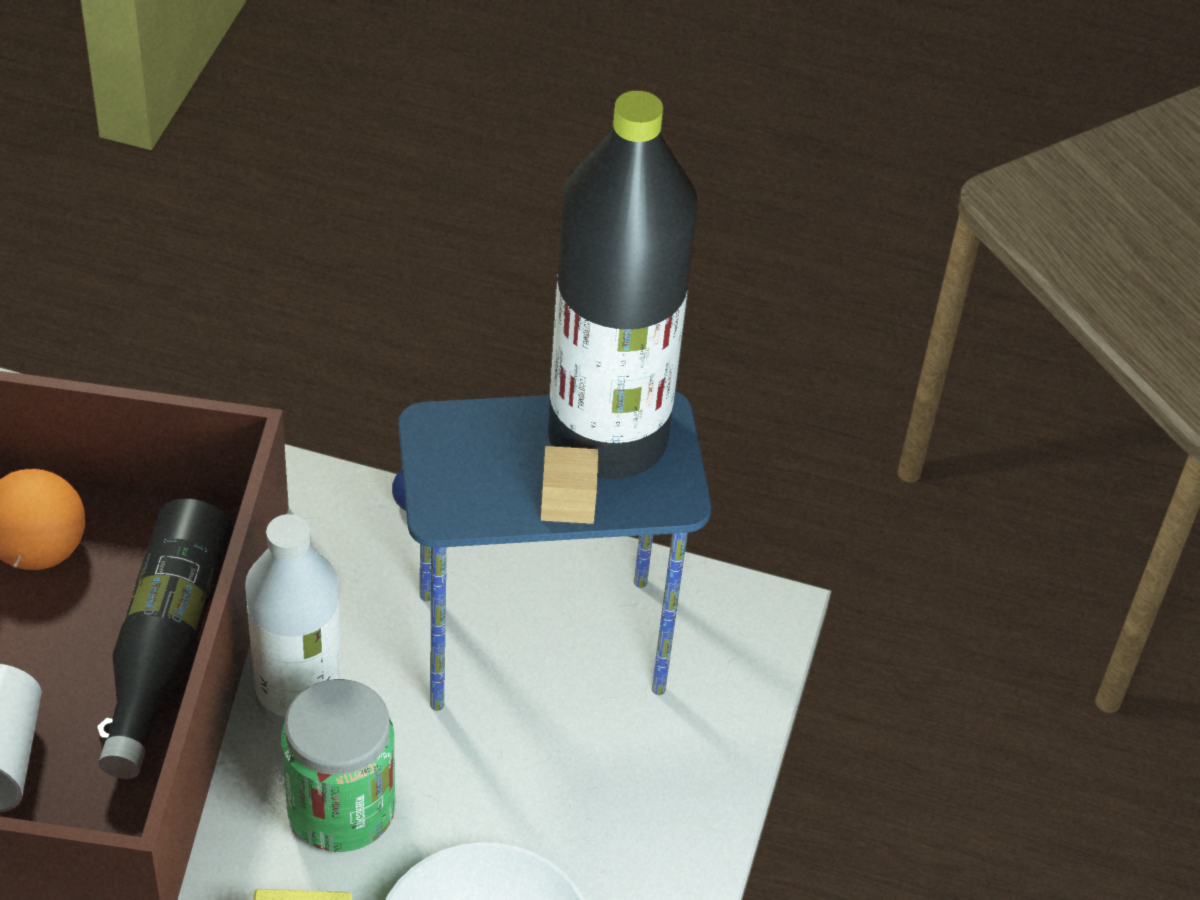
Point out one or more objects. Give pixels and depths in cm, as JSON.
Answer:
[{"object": "bottle", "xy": [291, 618], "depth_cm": 168.5}]

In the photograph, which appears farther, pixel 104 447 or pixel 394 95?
pixel 394 95

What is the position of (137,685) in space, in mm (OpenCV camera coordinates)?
(-342, 174, 1747)

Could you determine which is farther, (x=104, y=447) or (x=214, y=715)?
(x=104, y=447)

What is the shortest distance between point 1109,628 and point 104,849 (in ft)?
4.79

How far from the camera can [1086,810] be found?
2.56 meters

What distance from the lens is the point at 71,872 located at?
1615 mm

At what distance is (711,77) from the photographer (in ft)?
10.84

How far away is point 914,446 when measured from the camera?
9.167 ft

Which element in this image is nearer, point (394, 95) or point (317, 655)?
point (317, 655)

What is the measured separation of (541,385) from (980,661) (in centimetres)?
64.0

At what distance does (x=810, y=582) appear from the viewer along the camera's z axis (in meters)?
2.73

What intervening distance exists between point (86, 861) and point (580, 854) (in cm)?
36.0

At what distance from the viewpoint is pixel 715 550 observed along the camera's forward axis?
2.76 meters

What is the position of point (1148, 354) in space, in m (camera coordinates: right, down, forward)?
(0.549, -0.096, 2.365)

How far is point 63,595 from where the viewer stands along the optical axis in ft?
6.09

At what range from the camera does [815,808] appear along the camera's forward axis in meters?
2.54

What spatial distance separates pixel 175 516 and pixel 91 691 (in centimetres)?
14.9
